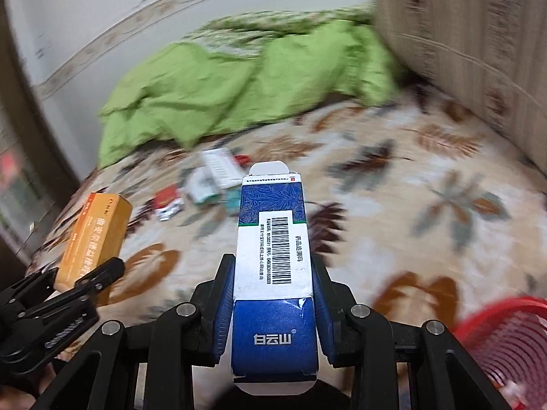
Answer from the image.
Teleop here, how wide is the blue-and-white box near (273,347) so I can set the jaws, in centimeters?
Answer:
around 3.3 centimeters
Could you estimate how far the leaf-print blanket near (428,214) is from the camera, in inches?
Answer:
around 11.3 inches
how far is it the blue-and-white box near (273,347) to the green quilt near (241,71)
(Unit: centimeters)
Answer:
around 75.6 centimeters
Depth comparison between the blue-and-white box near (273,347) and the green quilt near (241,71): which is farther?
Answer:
the green quilt
